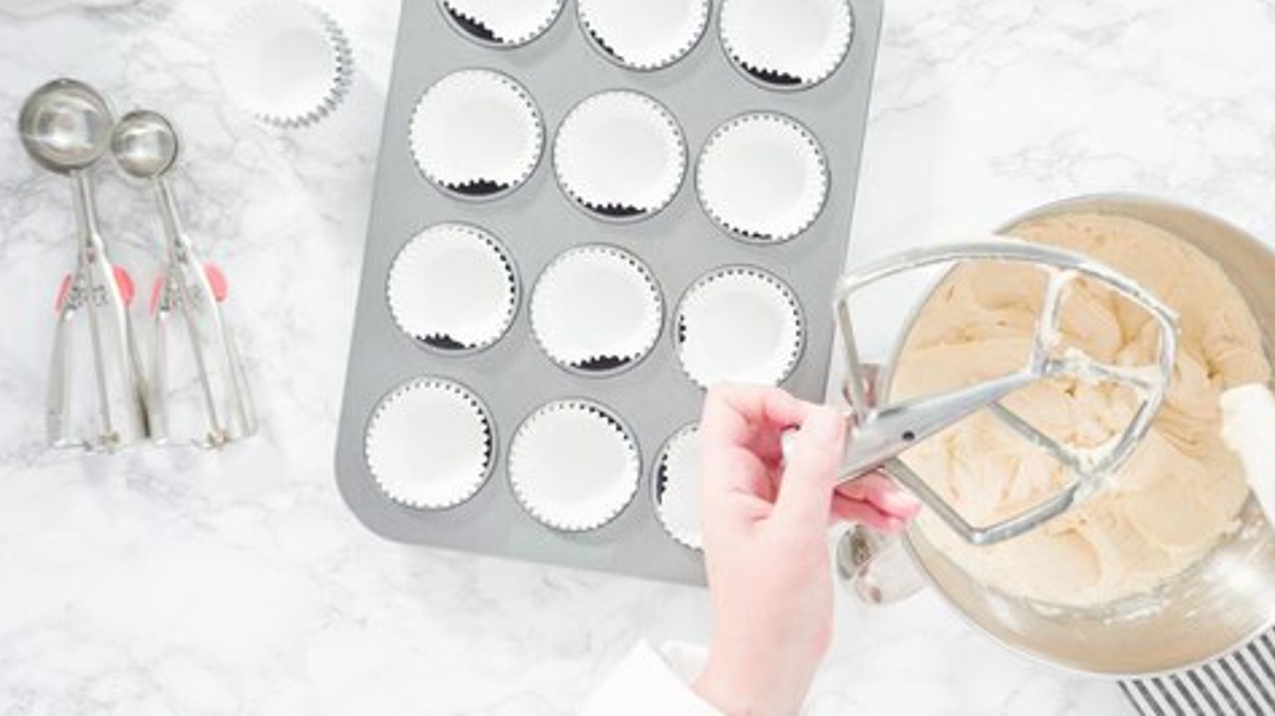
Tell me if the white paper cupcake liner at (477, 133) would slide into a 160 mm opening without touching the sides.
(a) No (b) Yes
(b)

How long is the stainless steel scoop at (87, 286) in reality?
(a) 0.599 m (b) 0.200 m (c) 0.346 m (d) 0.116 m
(b)

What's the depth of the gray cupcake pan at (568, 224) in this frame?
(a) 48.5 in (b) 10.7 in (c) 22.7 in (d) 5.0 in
(a)

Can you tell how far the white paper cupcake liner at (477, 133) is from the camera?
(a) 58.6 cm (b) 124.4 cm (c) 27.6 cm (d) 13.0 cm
(b)

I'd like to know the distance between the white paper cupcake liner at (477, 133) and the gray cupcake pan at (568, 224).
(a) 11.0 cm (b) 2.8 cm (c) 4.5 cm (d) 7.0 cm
(d)

